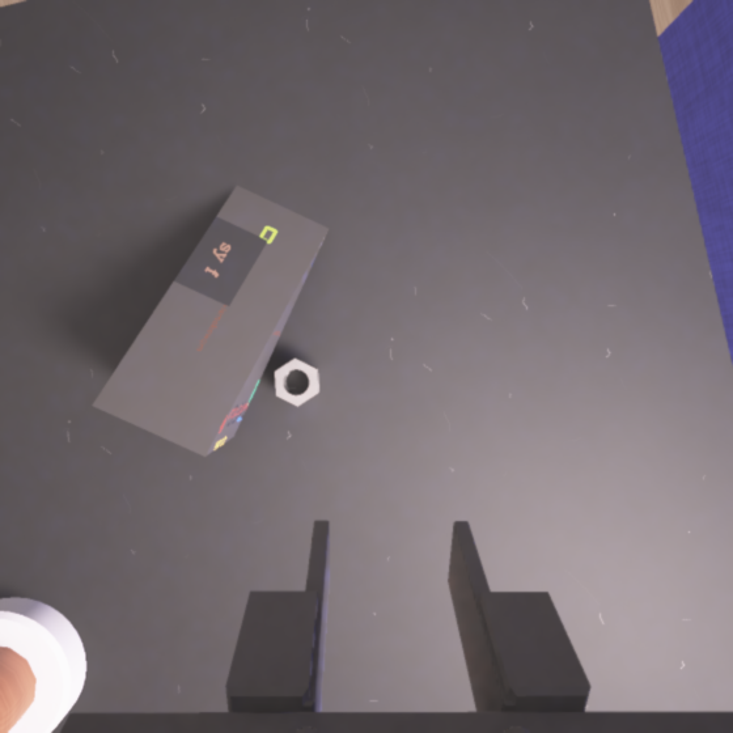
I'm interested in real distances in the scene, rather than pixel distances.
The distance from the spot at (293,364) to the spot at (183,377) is 6.6 cm.
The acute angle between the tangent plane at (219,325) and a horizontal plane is 23°.
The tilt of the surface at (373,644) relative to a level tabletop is 0°.
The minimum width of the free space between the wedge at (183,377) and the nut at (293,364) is 0.8 cm.
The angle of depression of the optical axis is 88°.
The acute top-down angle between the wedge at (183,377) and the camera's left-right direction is 65°.
